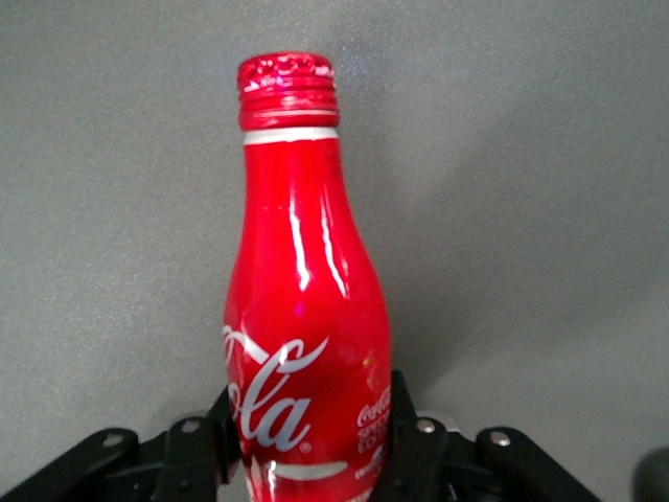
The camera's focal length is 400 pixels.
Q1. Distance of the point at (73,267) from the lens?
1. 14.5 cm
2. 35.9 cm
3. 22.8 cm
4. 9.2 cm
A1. 1

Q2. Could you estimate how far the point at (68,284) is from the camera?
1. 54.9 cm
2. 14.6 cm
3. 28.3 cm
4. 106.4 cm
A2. 2

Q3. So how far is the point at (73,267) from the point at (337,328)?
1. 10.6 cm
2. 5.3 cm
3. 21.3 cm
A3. 1

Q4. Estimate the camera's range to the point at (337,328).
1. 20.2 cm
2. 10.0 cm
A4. 2

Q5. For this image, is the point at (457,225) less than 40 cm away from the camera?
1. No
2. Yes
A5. 2

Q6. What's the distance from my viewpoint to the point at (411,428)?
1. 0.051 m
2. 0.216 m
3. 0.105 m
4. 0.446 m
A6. 3

